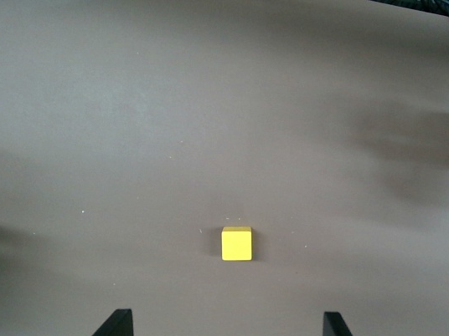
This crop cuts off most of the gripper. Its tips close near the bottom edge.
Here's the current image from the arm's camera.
Q: How far ahead, along the approach direction, is the yellow block from the gripper fingers?
A: 375 mm
Q: Sighting down the gripper, is the yellow block within 30 mm of that line? Reply YES or NO.
A: NO
